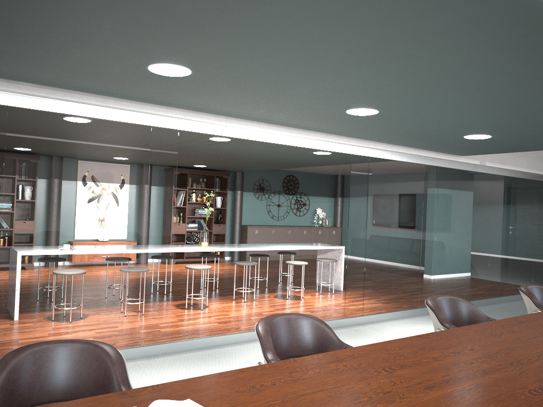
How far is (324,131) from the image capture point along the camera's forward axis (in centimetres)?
462

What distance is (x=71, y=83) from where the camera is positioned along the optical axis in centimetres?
316

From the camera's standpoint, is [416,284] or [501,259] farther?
[501,259]

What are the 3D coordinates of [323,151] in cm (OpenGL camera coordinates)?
(68, 69, -621)

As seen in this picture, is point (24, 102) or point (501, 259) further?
point (501, 259)

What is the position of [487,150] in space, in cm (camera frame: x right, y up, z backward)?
(250, 62, -545)

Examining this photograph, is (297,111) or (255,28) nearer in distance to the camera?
(255,28)

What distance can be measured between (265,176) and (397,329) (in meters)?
6.95

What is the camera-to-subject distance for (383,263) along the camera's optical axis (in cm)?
545

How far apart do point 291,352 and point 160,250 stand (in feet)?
6.65

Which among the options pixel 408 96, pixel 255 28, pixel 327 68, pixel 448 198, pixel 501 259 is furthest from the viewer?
pixel 501 259

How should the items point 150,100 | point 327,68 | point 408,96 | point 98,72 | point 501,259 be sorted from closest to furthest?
point 327,68 → point 98,72 → point 408,96 → point 150,100 → point 501,259

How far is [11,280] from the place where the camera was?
3259 mm

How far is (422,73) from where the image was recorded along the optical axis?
2.59 m

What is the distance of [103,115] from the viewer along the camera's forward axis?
11.7 feet

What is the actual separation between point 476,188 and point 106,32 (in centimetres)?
568

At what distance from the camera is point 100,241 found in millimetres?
3600

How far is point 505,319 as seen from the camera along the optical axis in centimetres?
255

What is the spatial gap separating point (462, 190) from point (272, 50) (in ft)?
15.7

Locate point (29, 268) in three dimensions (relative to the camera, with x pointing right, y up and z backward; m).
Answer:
(-1.71, -0.46, -3.32)

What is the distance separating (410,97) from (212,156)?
4.68 m

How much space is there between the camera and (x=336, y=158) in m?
7.04

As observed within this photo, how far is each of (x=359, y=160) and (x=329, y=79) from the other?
98.6 inches
